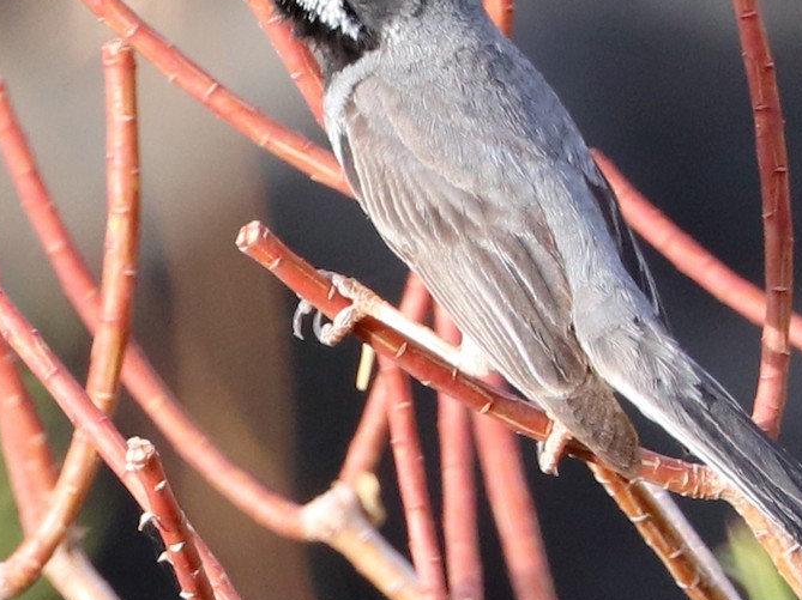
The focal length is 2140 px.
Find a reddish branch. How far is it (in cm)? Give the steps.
Location: (108, 322)
Opposite edges: (22, 589), (126, 47)
Span in the image = sqrt((126 - 22)**2 + (589 - 47)**2) = 552 px
Actual span ~ 7.2 cm
Depth = focal length * actual span / span in the image = 2140 * 7.2 / 552 = 27.9 cm
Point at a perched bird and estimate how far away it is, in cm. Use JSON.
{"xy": [504, 195], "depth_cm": 33.8}
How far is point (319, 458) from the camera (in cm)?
41.1
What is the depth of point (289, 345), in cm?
41.9
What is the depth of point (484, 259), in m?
0.329
